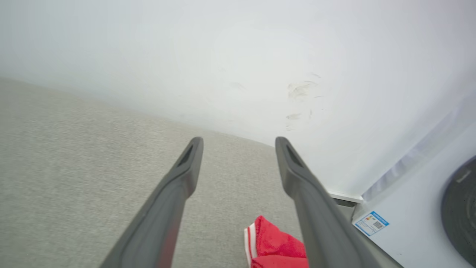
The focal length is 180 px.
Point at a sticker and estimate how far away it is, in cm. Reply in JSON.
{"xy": [372, 223], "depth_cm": 76.6}
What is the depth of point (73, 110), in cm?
32.9
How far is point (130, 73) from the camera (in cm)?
52.1
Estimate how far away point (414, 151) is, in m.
0.676
